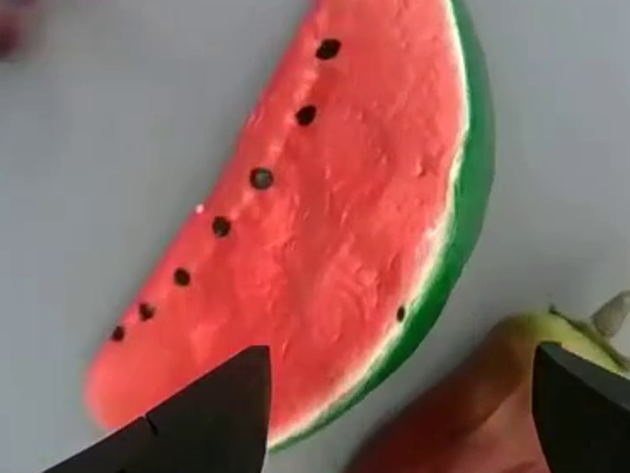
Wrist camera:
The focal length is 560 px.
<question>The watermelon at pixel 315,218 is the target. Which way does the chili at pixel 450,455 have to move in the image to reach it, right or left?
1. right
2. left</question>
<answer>2.</answer>
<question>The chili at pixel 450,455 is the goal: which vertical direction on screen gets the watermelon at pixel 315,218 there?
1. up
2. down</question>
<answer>2.</answer>
